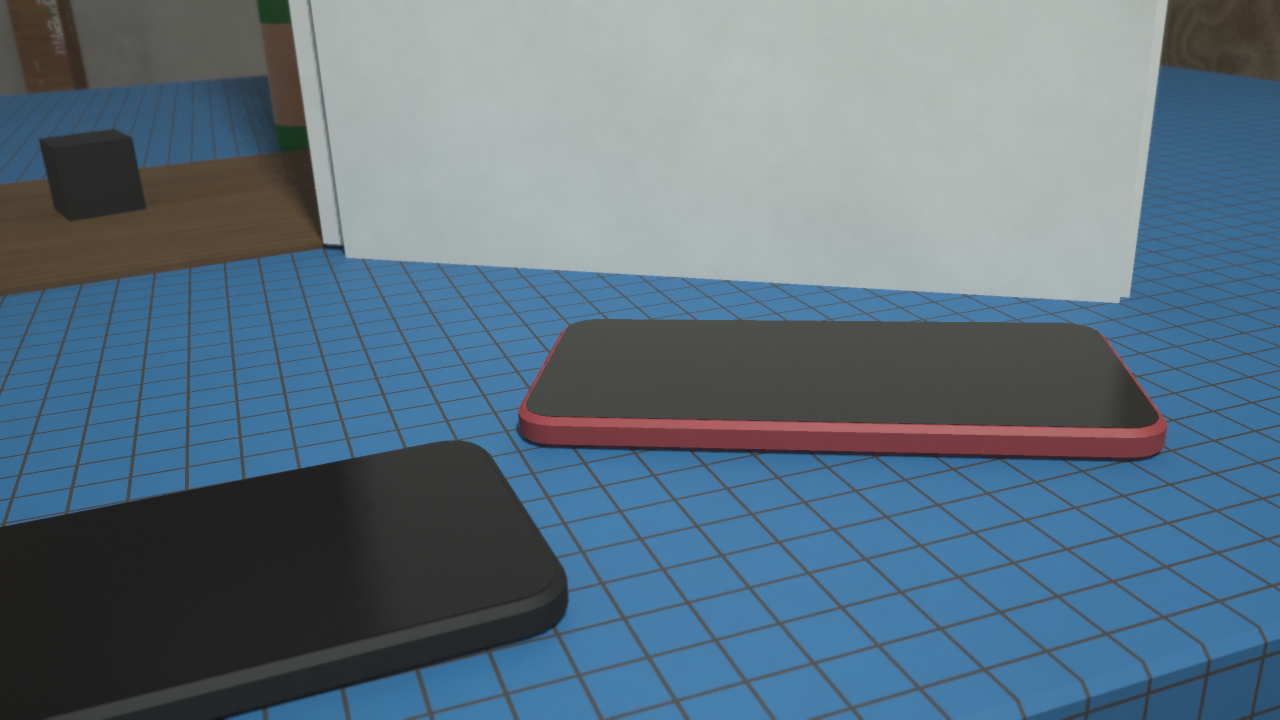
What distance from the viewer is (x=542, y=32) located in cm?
38.8

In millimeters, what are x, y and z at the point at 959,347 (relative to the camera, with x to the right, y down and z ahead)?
(88, -3, 309)

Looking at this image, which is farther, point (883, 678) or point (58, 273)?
point (58, 273)

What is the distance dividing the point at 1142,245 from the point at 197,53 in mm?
4471

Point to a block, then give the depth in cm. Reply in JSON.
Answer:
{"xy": [92, 174], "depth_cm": 50.9}

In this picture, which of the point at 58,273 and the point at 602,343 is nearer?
the point at 602,343

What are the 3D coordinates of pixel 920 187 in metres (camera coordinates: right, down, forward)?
(0.092, -0.057, 0.368)

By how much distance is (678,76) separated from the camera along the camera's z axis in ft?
1.245

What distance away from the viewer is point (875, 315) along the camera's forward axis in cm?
36.0

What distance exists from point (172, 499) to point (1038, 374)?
0.210 meters

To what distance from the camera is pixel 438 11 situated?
397 millimetres

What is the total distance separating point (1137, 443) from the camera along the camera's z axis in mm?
257

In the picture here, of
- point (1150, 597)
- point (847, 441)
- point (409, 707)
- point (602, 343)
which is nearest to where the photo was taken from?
point (409, 707)

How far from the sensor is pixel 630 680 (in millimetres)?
192

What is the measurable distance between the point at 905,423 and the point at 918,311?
106 millimetres

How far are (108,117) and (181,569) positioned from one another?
710 mm

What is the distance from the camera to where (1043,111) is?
0.349 meters

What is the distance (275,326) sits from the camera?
372mm
